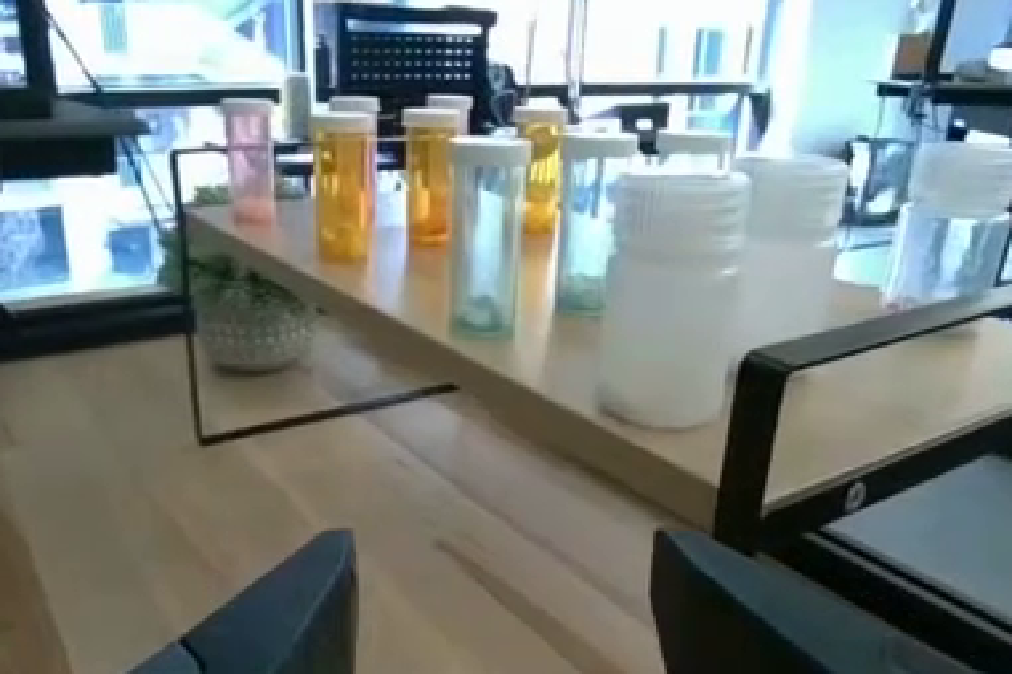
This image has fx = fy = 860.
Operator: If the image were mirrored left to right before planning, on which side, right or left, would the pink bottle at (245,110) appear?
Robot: Right
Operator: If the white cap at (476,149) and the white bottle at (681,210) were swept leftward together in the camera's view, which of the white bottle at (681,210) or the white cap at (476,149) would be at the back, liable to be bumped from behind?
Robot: The white bottle
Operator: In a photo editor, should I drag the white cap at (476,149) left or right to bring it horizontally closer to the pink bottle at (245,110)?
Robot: Left
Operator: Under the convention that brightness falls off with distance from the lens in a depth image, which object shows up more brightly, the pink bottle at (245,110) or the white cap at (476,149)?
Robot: The white cap
